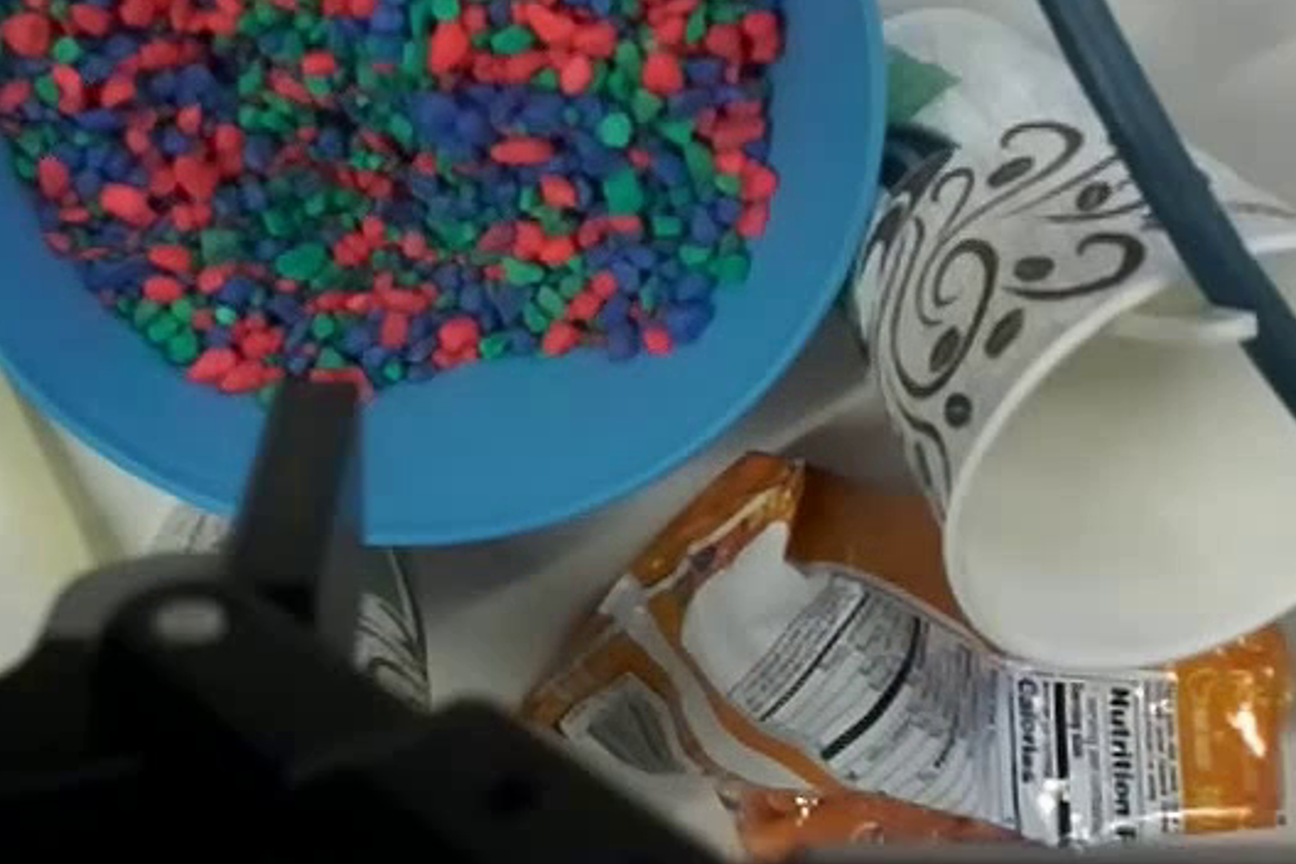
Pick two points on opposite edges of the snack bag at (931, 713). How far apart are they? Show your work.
Actual size ≈ 14.5 cm
Endpoints: (609, 592), (1239, 829)
Size in pixels = √((1239 - 609)² + (829 - 592)²) = 673 px
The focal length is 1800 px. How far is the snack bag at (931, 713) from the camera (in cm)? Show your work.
Distance from the camera = focal length · actual size / size in pixels = 1800 · 14.5 / 673 = 38.8 cm
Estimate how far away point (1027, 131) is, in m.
0.311
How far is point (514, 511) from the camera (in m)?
0.355
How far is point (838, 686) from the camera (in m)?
0.375
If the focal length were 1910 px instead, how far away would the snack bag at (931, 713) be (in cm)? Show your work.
Distance from the camera = focal length · actual size / size in pixels = 1910 · 14.5 / 673 = 41.2 cm
